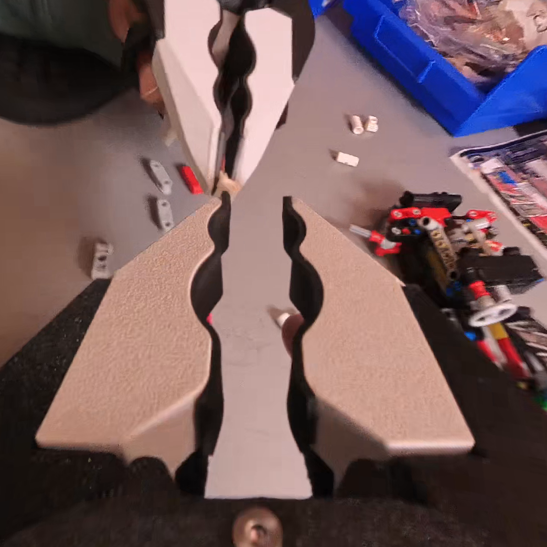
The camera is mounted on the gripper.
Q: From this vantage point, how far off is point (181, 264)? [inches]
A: The camera is 3.9 inches from point (181, 264).
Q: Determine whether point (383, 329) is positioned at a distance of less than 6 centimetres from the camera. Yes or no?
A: no
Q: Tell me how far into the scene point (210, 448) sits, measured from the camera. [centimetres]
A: It's roughly 18.7 centimetres from the lens.
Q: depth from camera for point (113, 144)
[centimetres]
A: 28.4 centimetres.
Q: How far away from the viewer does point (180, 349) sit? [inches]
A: It's 3.1 inches away.
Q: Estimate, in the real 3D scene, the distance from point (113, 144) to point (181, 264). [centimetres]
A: Just about 22.3 centimetres.
